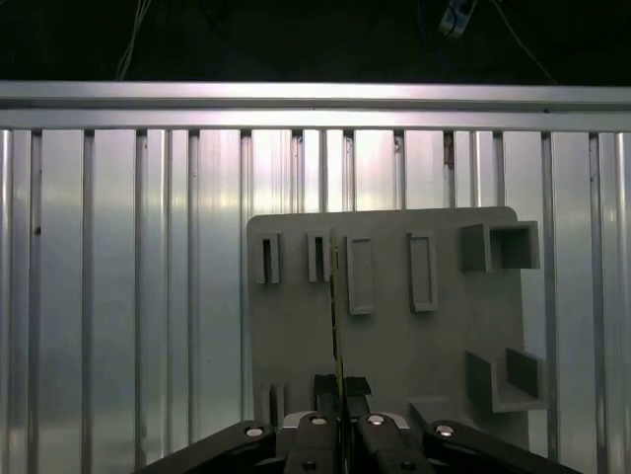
Guess how far pixel (60, 74) is from the lens. Answer in inches. Leave out the unit.
43.4
Guess how far pixel (107, 66) is from the lens. Answer in inches. Leave out the unit.
43.5
Guess how far pixel (247, 392) is from the lens. Answer in inches. Leave out the unit.
11.6
Guess how far pixel (89, 344) is from the lens. Answer in inches. Leave out the unit.
11.5
Guess how far pixel (28, 52) is from the lens. Answer in inches. Leave out the unit.
43.5
Guess how far pixel (452, 367) is from the lens. Answer in inches. Leave out the unit.
11.5
how far away is pixel (294, 124) from the camera in this shot
Answer in inches. Leave out the unit.
11.9
Pixel (452, 367) to pixel (60, 74), how far in inches? Leave out the unit.
50.9
